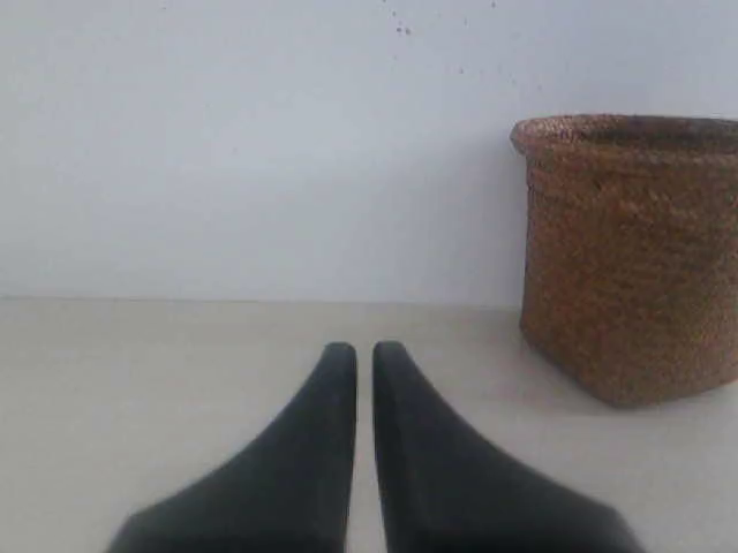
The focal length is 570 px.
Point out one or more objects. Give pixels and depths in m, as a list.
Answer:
- wicker basket (633, 255): 0.459 m

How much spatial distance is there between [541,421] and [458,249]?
9.51 inches

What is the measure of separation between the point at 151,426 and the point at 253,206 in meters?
0.28

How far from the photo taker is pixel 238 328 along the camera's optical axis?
0.65 meters

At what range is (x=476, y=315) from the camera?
0.70 m

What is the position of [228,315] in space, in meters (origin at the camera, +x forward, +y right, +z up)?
(0.678, -0.165, -0.077)

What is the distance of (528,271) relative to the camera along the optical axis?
58.2 centimetres

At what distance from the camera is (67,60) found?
0.61 m

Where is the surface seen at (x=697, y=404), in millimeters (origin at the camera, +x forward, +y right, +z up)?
(532, 306, -143)

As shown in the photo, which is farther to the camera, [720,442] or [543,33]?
[543,33]

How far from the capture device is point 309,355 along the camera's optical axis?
593mm

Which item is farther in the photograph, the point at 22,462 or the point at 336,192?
the point at 336,192

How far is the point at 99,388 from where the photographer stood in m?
0.53

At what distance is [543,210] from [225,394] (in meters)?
0.34

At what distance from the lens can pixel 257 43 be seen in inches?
23.56

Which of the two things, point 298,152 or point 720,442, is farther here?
point 298,152

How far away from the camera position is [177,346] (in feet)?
1.99

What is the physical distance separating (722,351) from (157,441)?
485 mm
